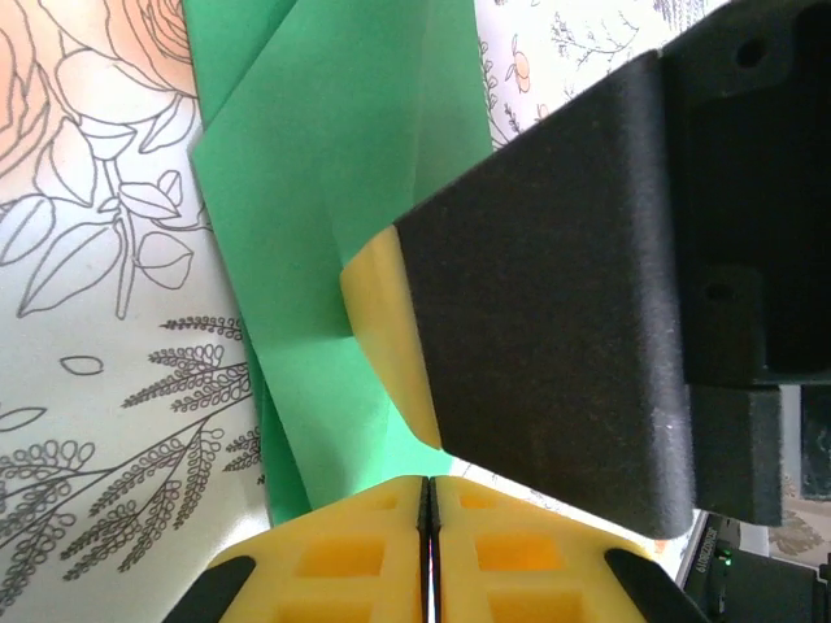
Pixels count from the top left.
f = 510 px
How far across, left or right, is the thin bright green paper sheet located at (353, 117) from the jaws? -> 1.7 cm left.
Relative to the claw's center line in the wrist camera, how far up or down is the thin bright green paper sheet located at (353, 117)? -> 6.2 cm up.
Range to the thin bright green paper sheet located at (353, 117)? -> Roughly 11.2 cm.
